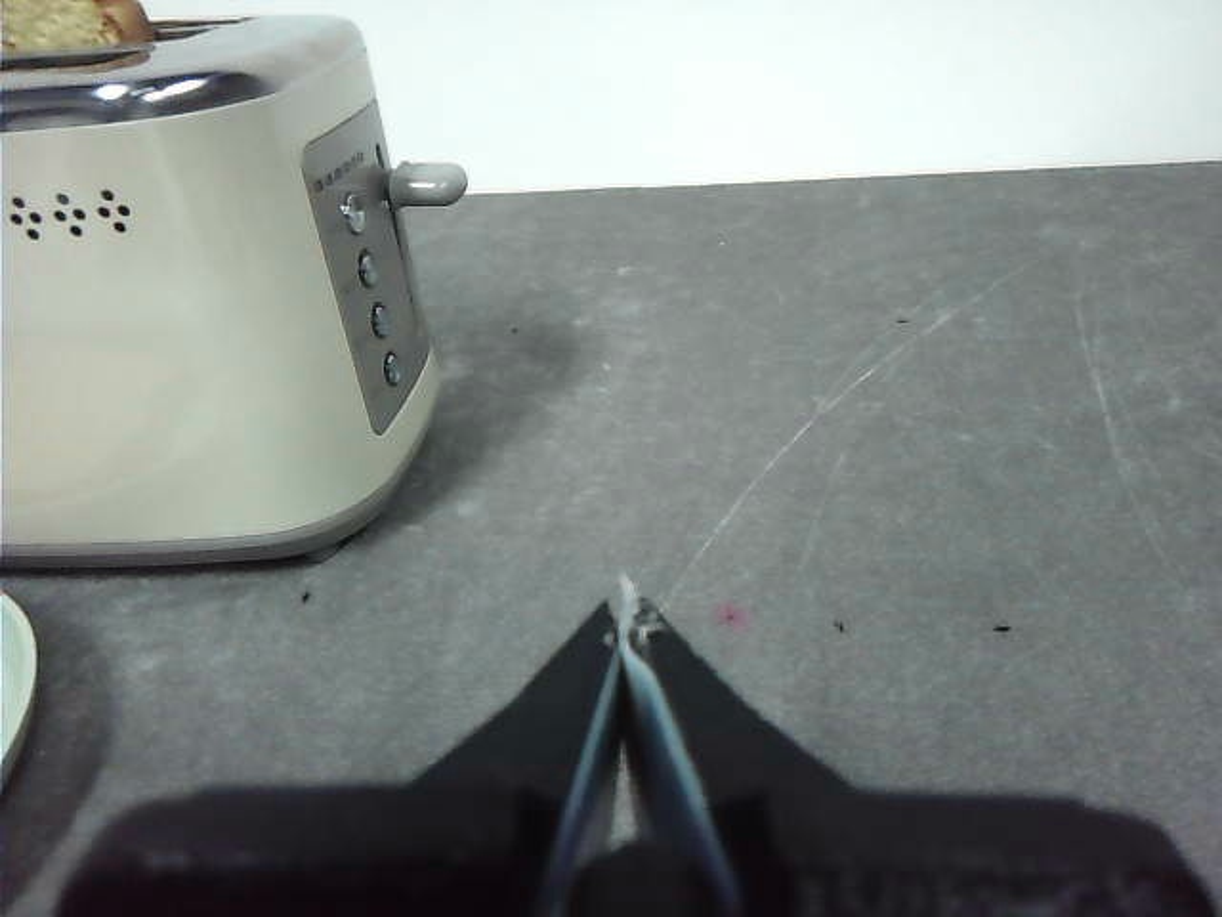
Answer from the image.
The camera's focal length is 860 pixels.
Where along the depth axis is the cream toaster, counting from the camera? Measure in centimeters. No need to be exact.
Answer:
Roughly 28 centimeters.
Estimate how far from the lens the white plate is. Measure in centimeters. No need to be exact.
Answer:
Roughly 29 centimeters.
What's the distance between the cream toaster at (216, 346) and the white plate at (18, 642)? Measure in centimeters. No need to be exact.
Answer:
Roughly 12 centimeters.
